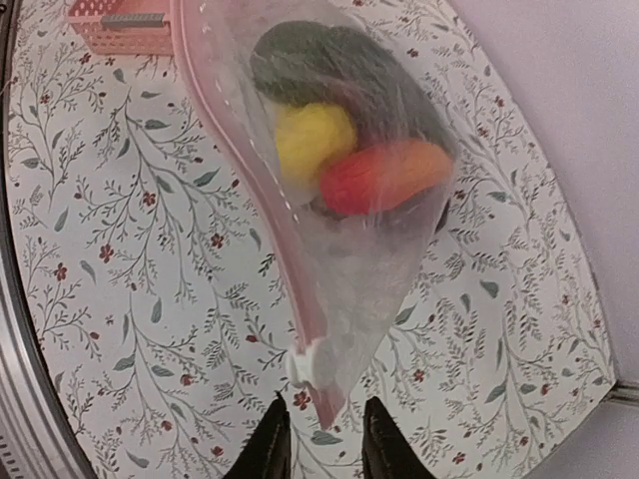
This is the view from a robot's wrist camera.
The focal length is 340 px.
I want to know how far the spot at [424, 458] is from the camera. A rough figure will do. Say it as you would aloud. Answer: Three hundred sixteen millimetres.
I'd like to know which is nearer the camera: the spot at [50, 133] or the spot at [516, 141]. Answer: The spot at [50, 133].
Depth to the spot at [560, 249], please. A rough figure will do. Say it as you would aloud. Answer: Three hundred ninety-seven millimetres.
